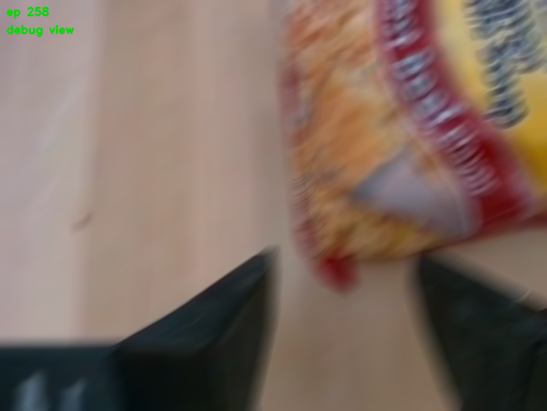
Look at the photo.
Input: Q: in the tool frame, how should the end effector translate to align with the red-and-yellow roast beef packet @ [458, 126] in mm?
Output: right 35 mm, then up 41 mm
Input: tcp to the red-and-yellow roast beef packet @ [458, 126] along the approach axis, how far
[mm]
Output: about 19 mm
